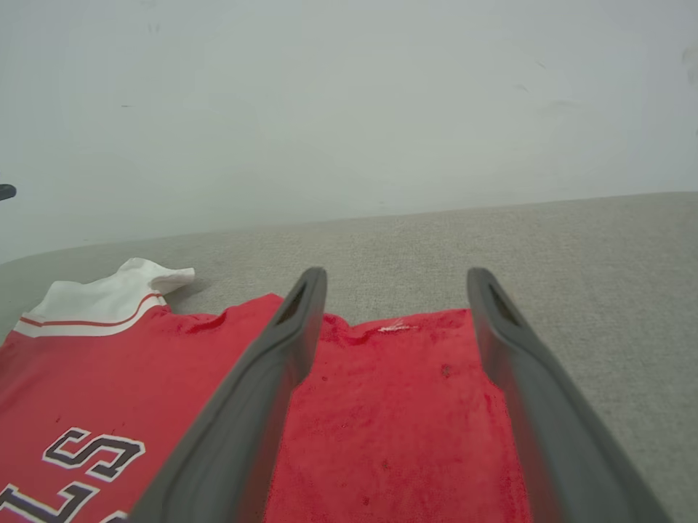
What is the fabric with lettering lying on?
It is lying on a grey, carpet-like surface.
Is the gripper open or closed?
It is open.
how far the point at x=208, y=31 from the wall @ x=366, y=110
around 24.2 centimetres
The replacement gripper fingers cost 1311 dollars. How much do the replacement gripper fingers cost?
The replacement gripper fingers cost 1311 dollars.
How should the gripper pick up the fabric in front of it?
Pinch a fold and lift gently.
